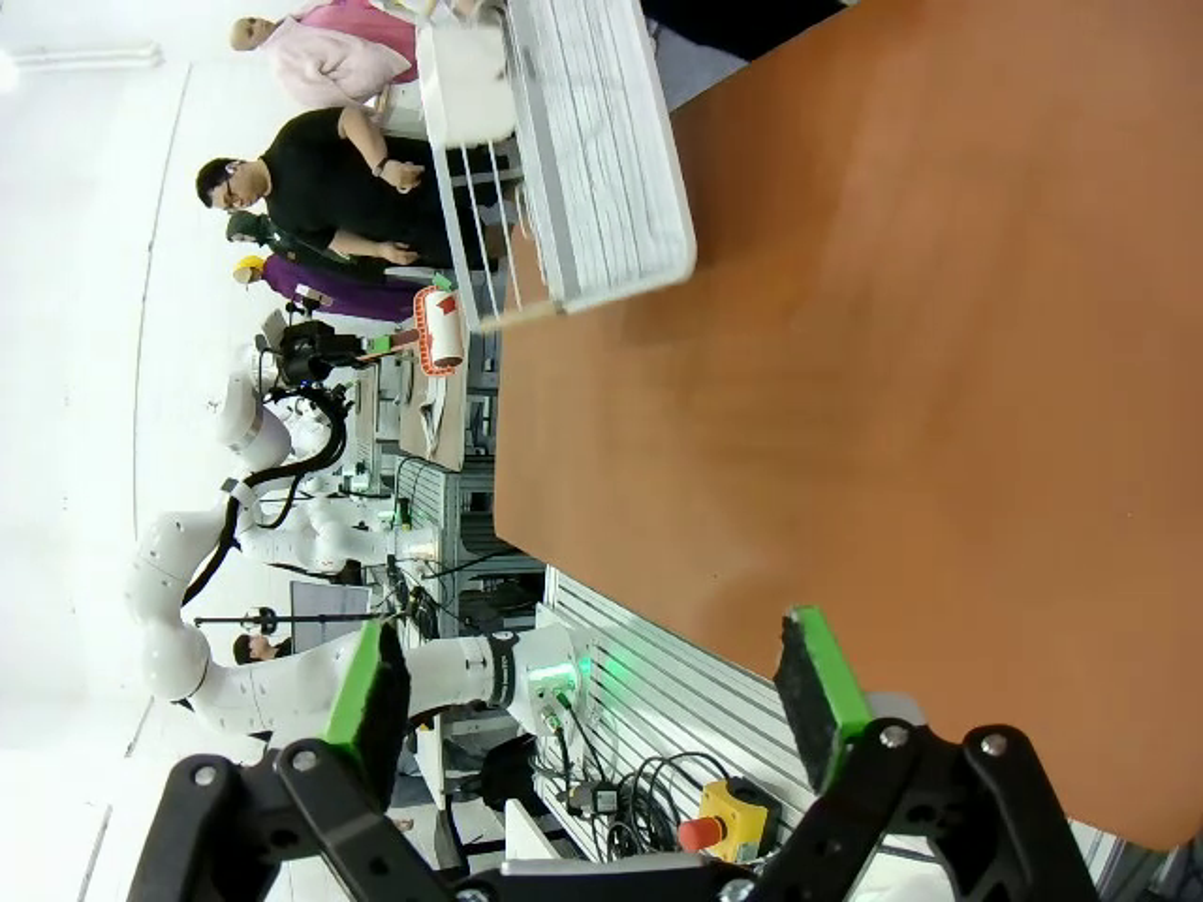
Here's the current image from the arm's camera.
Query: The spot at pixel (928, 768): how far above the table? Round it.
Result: Its height is 31 centimeters.
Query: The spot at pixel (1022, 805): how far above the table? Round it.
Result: It's 31 centimeters up.
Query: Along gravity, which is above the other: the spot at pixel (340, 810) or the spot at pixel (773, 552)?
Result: The spot at pixel (340, 810) is higher.
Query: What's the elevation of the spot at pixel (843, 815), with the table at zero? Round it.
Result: Its height is 33 centimeters.
